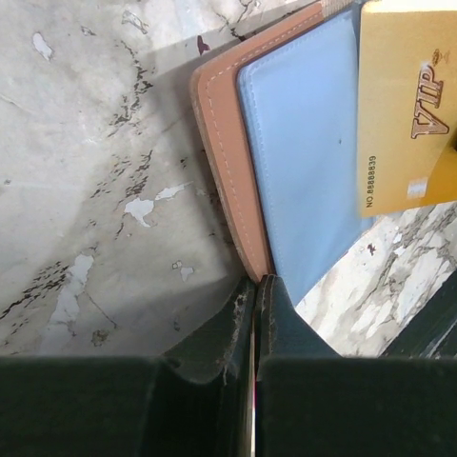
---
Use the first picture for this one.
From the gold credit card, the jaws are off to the left as seen in the photo.
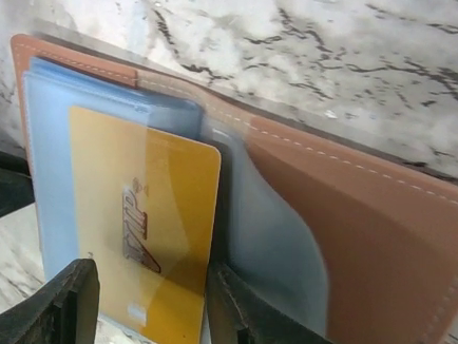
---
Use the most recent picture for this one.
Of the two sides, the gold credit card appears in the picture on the left.
